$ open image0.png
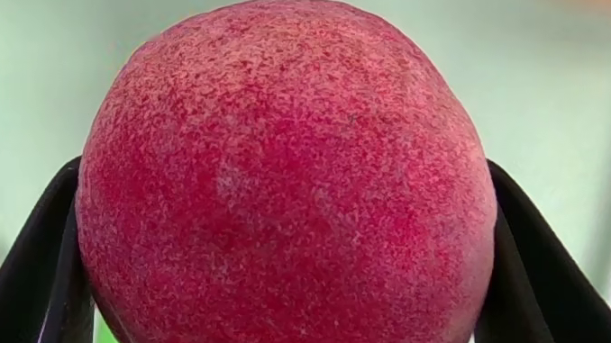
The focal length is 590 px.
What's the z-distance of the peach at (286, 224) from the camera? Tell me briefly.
Depth: 0.085 m.

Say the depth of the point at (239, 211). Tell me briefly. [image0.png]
Its depth is about 0.085 m.

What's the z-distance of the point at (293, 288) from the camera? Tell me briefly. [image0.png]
0.085 m or so.

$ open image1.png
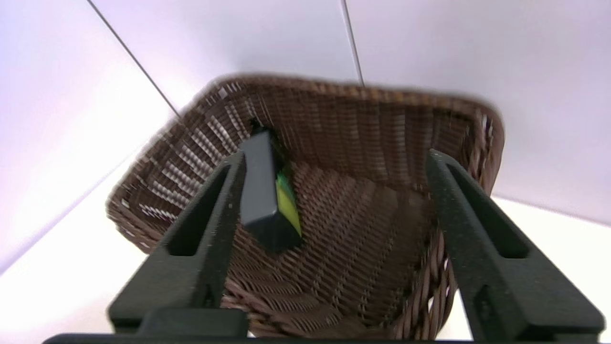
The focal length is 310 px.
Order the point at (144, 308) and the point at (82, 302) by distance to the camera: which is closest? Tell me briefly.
That would be the point at (144, 308).

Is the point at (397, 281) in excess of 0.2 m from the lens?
yep

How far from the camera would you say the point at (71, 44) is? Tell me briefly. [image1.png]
0.416 m from the camera.

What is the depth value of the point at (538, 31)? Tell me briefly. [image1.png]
The point at (538, 31) sits about 0.197 m away.

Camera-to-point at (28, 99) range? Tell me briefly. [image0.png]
Around 0.290 m.

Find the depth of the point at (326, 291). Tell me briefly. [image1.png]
It's roughly 0.302 m from the lens.

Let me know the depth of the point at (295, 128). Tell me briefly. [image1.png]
Depth: 0.387 m.

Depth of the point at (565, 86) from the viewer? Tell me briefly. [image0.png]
I'd estimate 0.286 m.

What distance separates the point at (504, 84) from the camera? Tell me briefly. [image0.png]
The camera is 0.286 m from the point at (504, 84).

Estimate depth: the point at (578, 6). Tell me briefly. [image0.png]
0.287 m or so.

